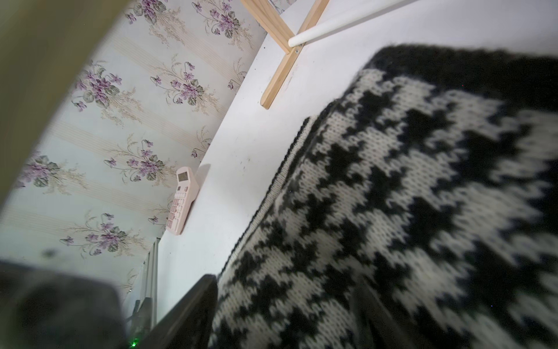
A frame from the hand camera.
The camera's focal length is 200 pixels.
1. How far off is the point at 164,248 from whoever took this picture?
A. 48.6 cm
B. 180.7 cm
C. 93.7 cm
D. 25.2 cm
A. 48.6 cm
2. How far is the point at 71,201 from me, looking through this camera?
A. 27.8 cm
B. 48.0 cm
B. 48.0 cm
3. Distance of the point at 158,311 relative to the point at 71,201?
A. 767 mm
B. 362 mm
B. 362 mm
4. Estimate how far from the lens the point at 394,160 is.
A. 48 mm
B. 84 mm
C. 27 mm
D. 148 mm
B. 84 mm
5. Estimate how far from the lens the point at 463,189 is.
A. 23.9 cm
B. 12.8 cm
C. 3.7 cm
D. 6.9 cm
D. 6.9 cm
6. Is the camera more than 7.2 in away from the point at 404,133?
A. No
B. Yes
A. No
